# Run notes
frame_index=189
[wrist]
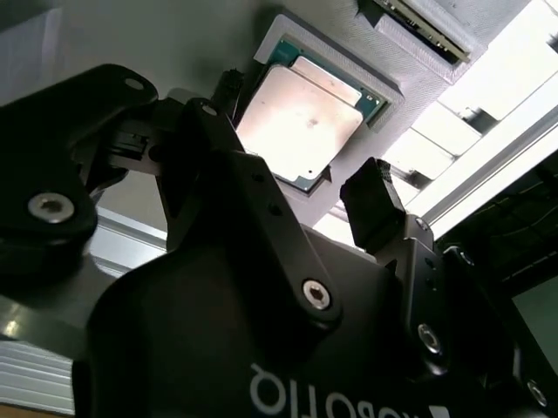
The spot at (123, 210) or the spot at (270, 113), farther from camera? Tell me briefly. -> The spot at (123, 210), by depth.
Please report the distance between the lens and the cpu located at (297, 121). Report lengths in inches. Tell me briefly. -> The cpu located at (297, 121) sits about 6 in away.
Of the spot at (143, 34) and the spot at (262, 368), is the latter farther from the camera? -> No.
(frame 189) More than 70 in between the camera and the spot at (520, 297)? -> No.
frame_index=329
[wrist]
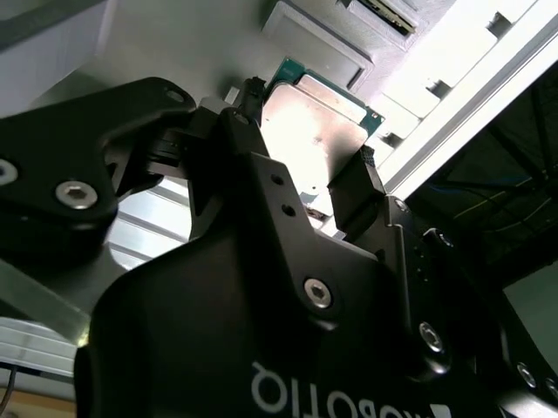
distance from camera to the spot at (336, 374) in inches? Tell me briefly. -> Somewhere near 3 in.
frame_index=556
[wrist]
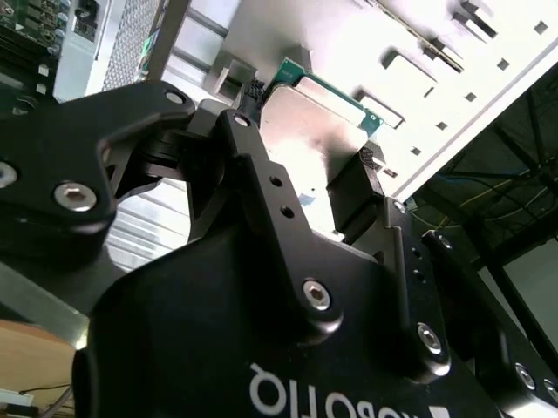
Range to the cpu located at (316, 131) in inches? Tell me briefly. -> 6 in, roughly.
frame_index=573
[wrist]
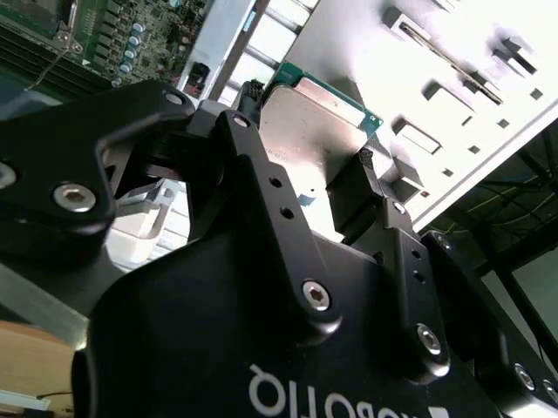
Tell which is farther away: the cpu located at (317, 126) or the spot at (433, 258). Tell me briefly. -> My answer is the cpu located at (317, 126).
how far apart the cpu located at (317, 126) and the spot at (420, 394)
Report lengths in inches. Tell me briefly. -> roughly 4 in
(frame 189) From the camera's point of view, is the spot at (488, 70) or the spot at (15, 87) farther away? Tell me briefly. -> It's the spot at (488, 70).
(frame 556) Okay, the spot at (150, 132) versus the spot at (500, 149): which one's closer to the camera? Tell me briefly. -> The spot at (150, 132) sits closer.
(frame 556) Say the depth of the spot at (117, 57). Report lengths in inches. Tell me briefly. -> Around 9 in.
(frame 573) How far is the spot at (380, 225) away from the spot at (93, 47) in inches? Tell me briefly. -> The distance is about 13 in.
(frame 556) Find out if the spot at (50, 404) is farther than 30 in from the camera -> Yes.
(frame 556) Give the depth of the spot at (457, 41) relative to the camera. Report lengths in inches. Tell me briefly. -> It's roughly 13 in from the lens.
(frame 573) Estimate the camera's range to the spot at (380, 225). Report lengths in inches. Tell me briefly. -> Maybe 5 in.
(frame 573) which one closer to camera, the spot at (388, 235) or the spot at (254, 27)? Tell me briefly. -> the spot at (388, 235)
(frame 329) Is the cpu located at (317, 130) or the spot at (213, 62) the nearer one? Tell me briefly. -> Going with the cpu located at (317, 130).
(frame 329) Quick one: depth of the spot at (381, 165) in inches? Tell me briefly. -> The camera is 9 in from the spot at (381, 165).
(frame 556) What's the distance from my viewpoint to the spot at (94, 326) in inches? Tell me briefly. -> The depth is 2 in.
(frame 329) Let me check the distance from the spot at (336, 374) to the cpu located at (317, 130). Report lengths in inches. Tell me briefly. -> 4 in or so.
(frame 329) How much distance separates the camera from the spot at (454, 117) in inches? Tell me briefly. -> The depth is 8 in.
